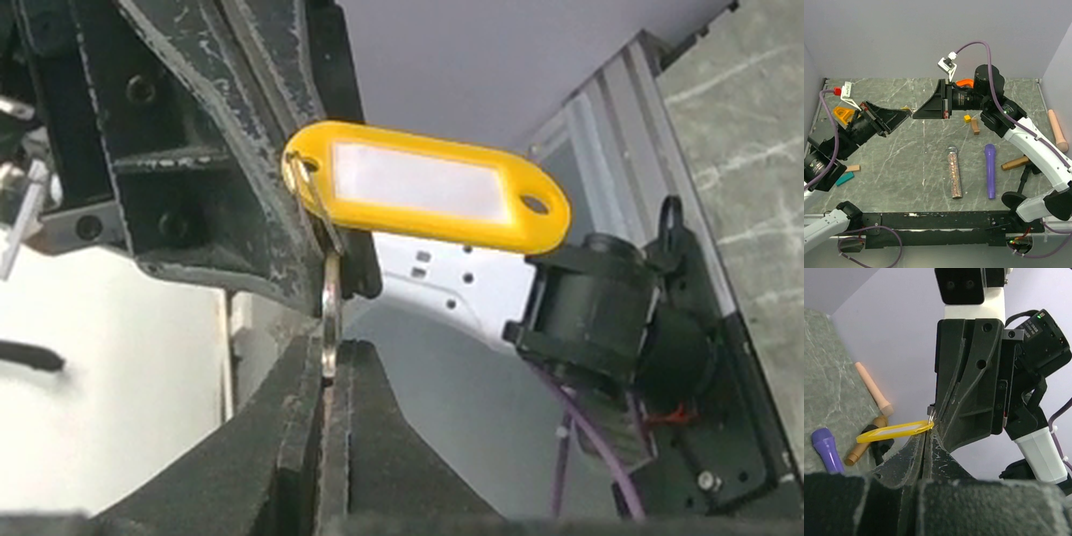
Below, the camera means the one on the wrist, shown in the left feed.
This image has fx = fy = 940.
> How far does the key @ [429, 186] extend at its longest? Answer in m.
Probably 0.049 m.
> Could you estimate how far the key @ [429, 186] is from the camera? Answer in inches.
Approximately 5.9 in.
